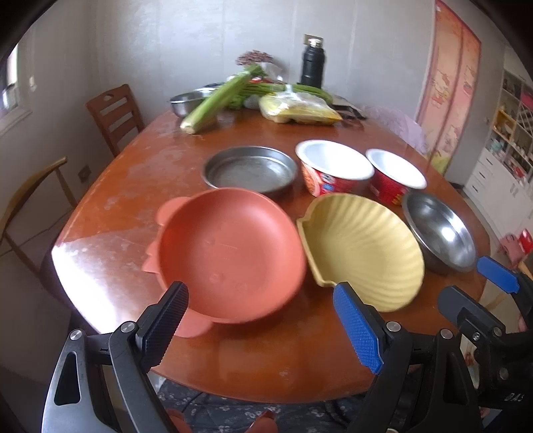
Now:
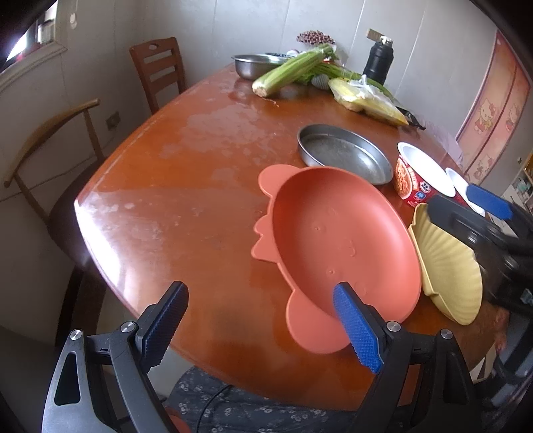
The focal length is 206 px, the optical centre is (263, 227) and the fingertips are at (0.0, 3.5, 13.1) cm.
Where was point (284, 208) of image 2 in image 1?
[178, 232]
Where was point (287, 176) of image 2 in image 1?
[179, 206]
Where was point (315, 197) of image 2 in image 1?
[208, 217]
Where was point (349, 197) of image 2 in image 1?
[238, 209]
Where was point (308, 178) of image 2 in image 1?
[201, 202]
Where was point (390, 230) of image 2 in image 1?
[273, 231]
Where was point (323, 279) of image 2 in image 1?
[207, 284]
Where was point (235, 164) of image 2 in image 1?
[154, 204]
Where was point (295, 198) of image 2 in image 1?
[191, 222]
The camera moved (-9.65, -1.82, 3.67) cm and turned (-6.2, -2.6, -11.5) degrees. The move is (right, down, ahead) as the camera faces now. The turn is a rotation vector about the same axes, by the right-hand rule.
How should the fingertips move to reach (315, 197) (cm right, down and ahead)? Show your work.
Match in image 1: (208, 217)
Lens distortion: small
Without the rotation = (208, 217) rotated by (6.2, 2.6, 11.5) degrees = (222, 185)
Shift in x = 222 - 315 = -93 px
Pixels from centre = 222 - 263 = -41 px
Depth = (focal length * move right - pixels from centre * move ahead) / shift = (206 * (-9.65) - (-41) * 3.67) / (-93) = (-1987.9 - (-150.47)) / (-93) = -1837.43 / (-93) = 19.8 cm
Right of the camera ~ 5.2 cm
Down from the camera ~ -3.0 cm
From the fingertips = (right, down, depth) - fingertips = (5.2, -3.0, 19.8) - (0.0, 3.5, 13.1) = (5.2, -6.5, 6.7) cm
If I closed now, would that point be between the fingertips? no
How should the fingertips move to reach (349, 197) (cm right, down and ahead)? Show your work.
Match in image 1: (238, 209)
Lens distortion: small
Without the rotation = (238, 209) rotated by (6.2, 2.6, 11.5) degrees = (253, 183)
Shift in x = 253 - 349 = -96 px
Pixels from centre = 253 - 263 = -10 px
Depth = (focal length * move right - pixels from centre * move ahead) / shift = (206 * (-9.65) - (-10) * 3.67) / (-96) = (-1987.9 - (-36.7)) / (-96) = -1951.2 / (-96) = 20.3 cm
Right of the camera ~ 9.2 cm
Down from the camera ~ -3.3 cm
From the fingertips = (right, down, depth) - fingertips = (9.2, -3.3, 20.3) - (0.0, 3.5, 13.1) = (9.2, -6.8, 7.2) cm
If I closed now, would that point be between the fingertips? no
